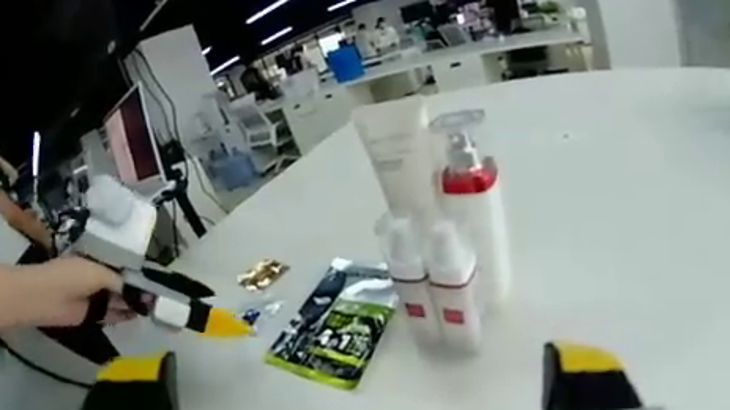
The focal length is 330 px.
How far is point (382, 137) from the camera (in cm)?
23.8
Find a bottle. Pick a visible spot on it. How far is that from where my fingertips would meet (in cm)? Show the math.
Where the fingertips would meet: at (386, 339), depth ≈ 12.8 cm
Bottle: at (450, 254), depth ≈ 19.4 cm
Ahead = object depth − fingertip depth = 19.4 − 12.8 = 6.6 cm
Right of the fingertips ≈ 4.4 cm
Down from the fingertips ≈ -2.5 cm
Total distance = √(ahead² + right² + down²) = √(6.6² + 4.4² + (-2.5)²) = 8.3 cm
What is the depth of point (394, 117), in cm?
22.7
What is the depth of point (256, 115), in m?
3.406
